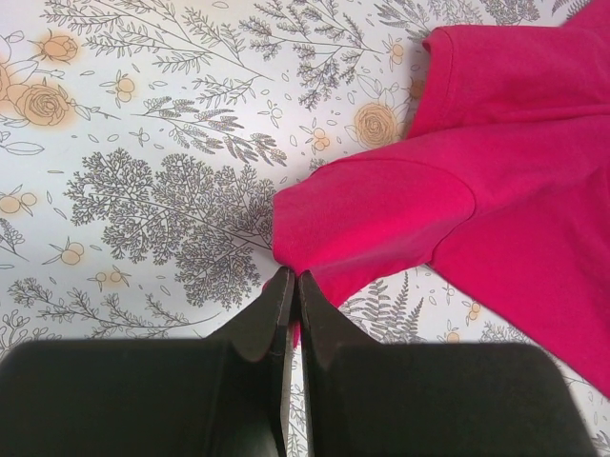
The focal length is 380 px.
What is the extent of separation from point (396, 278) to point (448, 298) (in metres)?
0.057

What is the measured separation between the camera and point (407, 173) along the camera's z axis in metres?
0.251

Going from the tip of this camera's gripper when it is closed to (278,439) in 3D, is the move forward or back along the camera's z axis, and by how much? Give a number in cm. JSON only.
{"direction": "back", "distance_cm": 7.4}

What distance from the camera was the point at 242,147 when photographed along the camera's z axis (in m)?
0.276

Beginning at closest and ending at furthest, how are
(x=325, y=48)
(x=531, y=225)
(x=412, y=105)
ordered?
1. (x=325, y=48)
2. (x=412, y=105)
3. (x=531, y=225)

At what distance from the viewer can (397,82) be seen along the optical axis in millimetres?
317

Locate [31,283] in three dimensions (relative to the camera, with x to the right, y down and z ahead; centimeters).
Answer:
(-16.8, 3.2, 23.3)

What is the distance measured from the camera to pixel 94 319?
244 mm

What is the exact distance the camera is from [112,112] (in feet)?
0.818

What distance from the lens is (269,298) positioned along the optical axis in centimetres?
10.8

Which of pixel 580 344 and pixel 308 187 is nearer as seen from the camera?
pixel 308 187

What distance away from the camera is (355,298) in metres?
0.301

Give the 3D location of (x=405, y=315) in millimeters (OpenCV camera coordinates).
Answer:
(91, 71, 315)

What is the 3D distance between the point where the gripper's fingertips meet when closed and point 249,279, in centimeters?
13.2

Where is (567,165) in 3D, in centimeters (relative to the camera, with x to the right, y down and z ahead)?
(24.6, -6.1, 33.7)

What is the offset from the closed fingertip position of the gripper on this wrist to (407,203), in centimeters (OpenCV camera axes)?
(6.9, -3.6, 8.0)

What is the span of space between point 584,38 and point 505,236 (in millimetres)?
215

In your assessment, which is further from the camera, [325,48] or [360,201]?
[325,48]

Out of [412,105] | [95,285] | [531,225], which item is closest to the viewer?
[95,285]

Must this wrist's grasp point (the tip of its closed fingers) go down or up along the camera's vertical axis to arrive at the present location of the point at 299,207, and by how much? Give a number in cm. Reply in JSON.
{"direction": "up", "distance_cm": 3.2}

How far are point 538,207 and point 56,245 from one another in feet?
1.319

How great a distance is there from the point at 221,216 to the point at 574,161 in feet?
1.057

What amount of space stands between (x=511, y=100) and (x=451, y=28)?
0.088 m

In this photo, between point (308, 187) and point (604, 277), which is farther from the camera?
point (604, 277)

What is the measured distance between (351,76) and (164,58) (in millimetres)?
144

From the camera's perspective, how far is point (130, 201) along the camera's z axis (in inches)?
9.91

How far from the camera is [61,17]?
0.241m
